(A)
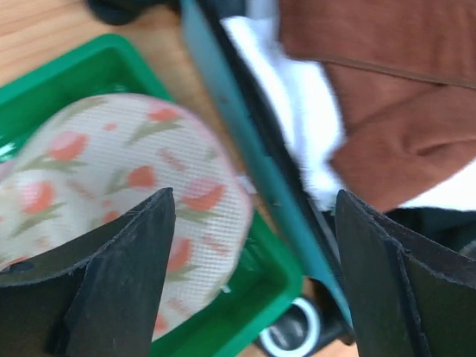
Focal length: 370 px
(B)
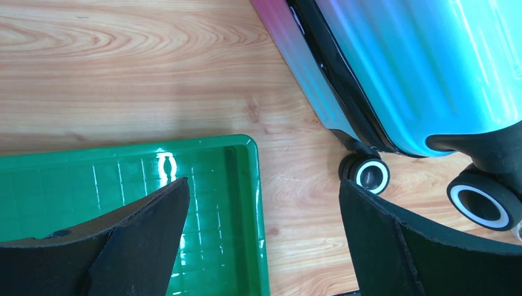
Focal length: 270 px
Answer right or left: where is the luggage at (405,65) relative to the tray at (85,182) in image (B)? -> right
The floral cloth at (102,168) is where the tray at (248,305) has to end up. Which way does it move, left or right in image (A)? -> left
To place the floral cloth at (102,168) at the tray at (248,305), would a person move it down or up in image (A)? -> down
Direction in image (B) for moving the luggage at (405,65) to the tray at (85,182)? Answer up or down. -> down
